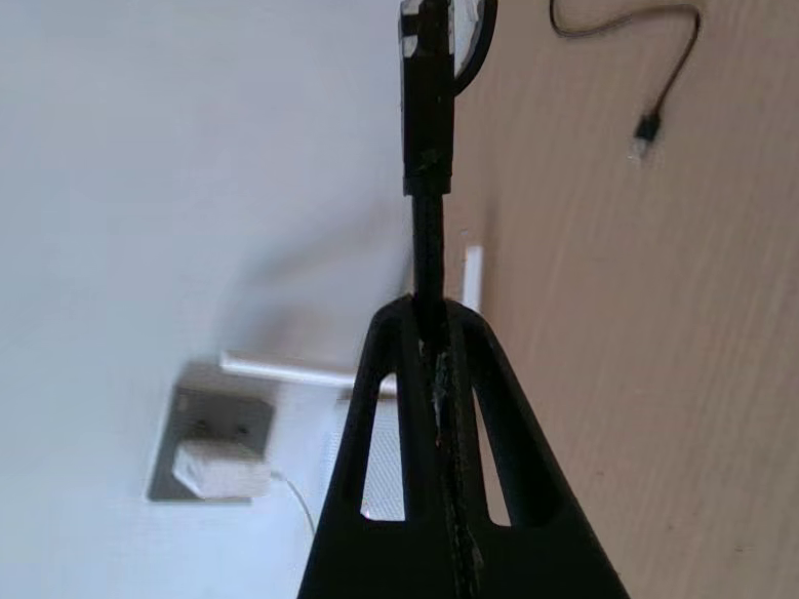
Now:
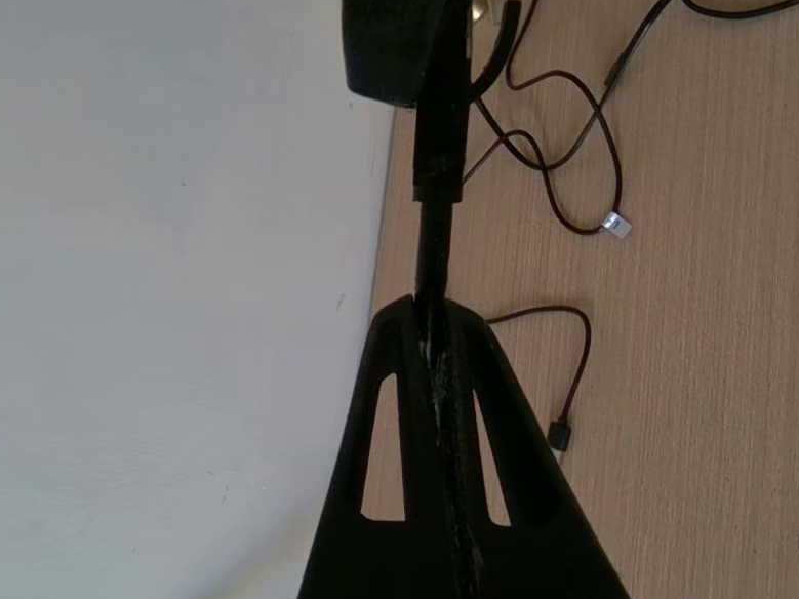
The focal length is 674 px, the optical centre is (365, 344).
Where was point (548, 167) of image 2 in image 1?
out of view
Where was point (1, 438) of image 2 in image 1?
[137, 38]
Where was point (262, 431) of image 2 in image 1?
[358, 117]
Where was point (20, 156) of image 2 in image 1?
out of view
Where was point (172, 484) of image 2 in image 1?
[276, 138]
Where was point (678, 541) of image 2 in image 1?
[748, 215]
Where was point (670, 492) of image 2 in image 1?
[749, 172]
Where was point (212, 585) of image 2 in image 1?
[298, 246]
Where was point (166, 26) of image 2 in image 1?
out of view
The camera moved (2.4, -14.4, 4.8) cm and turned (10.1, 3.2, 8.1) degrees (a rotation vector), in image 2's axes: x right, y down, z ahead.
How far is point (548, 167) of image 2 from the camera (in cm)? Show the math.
In image 1: out of view, so can't triangulate
Depth ≈ 47.6 cm
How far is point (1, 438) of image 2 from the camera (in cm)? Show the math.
In image 1: (137, 38)
Lens distortion: small
Corrected for the turn = (137, 38) rotated by (-10.1, -3.2, -8.1) degrees = (77, 202)
Disparity in y = 202 - 438 = -236 px
Pixels from centre = 202 - 344 = -142 px
Depth = (focal length × move down - pixels from centre × move ahead) / disparity = (674 × (-14.4) - (-142) × 4.8) / (-236) = (-9705.6 - (-681.6)) / (-236) = -9024 / (-236) = 38.2 cm
